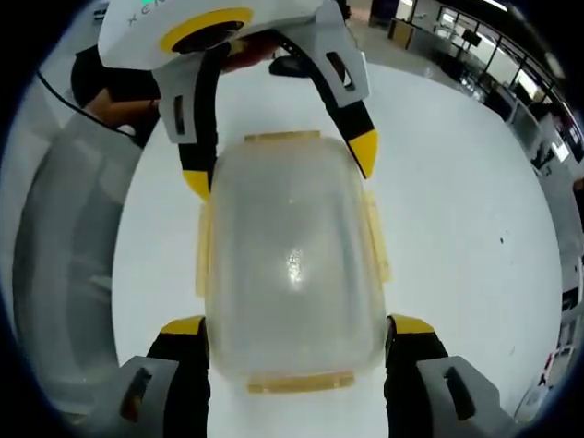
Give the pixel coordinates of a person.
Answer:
(113, 91)

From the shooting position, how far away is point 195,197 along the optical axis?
0.699ft

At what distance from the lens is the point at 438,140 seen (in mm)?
252

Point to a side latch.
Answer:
(376, 234)

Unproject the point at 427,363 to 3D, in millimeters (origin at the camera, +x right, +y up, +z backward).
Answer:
(51, -55, -45)

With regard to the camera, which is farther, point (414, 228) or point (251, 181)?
point (414, 228)

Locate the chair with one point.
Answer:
(63, 257)

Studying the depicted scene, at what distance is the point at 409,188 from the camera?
212mm

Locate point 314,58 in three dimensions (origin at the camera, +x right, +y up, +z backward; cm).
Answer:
(1.1, 8.3, -7.5)

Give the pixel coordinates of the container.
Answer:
(293, 257)

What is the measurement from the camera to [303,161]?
139 mm

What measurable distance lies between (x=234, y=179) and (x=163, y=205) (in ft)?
0.476

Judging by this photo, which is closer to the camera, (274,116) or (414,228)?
(414,228)

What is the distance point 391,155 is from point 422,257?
14.0 cm

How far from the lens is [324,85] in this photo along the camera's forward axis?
0.293 ft

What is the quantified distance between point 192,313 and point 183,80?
19.7cm

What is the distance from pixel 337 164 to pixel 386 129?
18.7 centimetres

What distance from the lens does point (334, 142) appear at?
14.7 cm

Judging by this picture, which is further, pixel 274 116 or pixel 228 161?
pixel 274 116

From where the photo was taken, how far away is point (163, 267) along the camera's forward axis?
0.593ft

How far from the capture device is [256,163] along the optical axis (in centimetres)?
13.9
